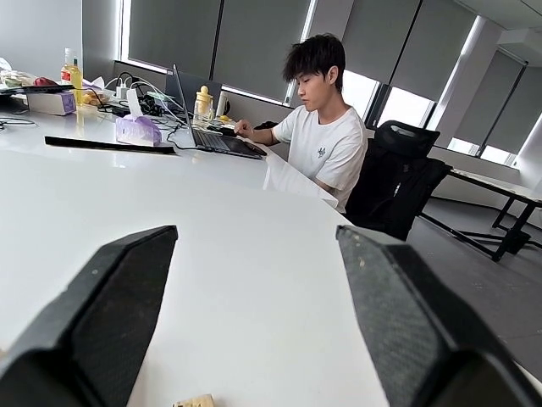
- Looking at this photo, what's the depth of the spot at pixel (295, 226)?
a: 44.8 cm
b: 91.2 cm
- a
- How much distance lies between the spot at pixel (305, 332) and the spot at pixel (295, 226), point to point?
a: 23.1 cm
b: 12.0 cm
- a
- Based on this photo, what's the distance between the spot at pixel (397, 337) and the spot at pixel (261, 301)?
a: 20.7 cm
b: 11.5 cm
- a
- What's the camera's distance to the spot at pixel (415, 270)?
a: 4.0 cm
b: 6.3 cm
- b
- Of the spot at pixel (305, 332) and the spot at pixel (397, 337), which is a longer way from the camera?
a: the spot at pixel (305, 332)
b: the spot at pixel (397, 337)
- a
